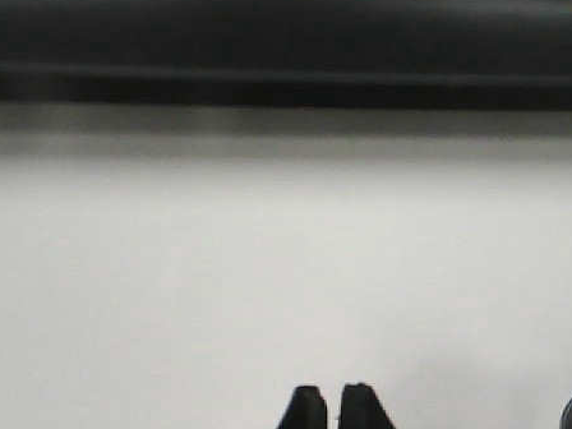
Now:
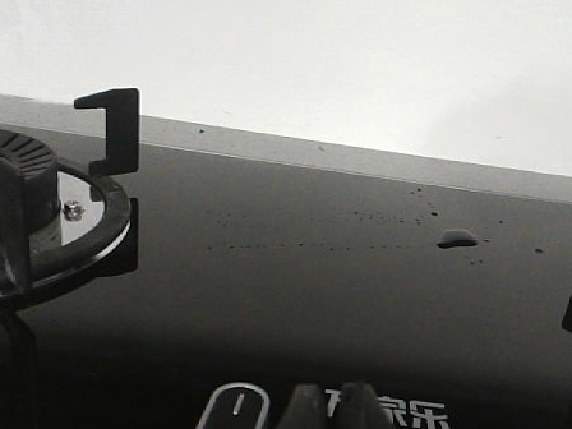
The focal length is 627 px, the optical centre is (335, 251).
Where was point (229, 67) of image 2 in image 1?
[145, 395]
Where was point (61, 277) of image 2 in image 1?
out of view
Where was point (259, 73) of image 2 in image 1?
[176, 395]
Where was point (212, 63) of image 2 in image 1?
[127, 394]
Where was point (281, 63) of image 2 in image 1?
[196, 382]
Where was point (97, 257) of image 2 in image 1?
out of view
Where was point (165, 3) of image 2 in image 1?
[73, 354]
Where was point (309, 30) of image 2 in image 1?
[218, 351]
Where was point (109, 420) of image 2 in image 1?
out of view
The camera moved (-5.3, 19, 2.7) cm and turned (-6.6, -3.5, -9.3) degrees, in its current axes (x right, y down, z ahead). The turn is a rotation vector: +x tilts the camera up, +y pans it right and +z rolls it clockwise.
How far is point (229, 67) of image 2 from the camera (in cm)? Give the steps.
In image 1: (145, 395)
Lens distortion: small
Corrected for the turn = (145, 395) rotated by (6.6, 3.5, 9.3) degrees = (175, 291)
Parallax in y = 291 − 67 = 224 px
Pixels from centre = 291 − 251 = 40 px
Depth = (focal length × move down − pixels from centre × move ahead) / parallax = (627 × 19 − 40 × 2.7) / 224 = (11913 − 108) / 224 = 11805 / 224 = 52.7 cm
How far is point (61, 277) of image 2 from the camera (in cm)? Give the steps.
In image 1: out of view, so can't triangulate
Estimated depth ≈ 28.4 cm
